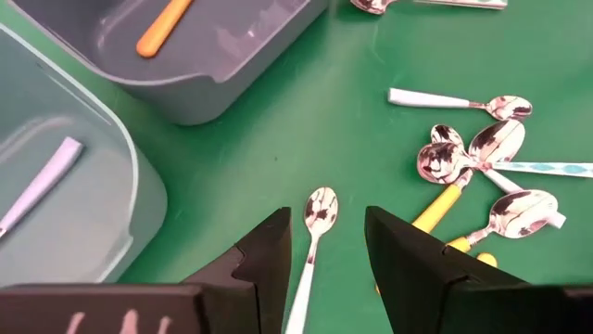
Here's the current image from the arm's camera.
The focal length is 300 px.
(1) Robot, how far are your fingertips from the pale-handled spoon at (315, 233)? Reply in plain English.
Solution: The fingertips are 16.8 cm from the pale-handled spoon at (315, 233).
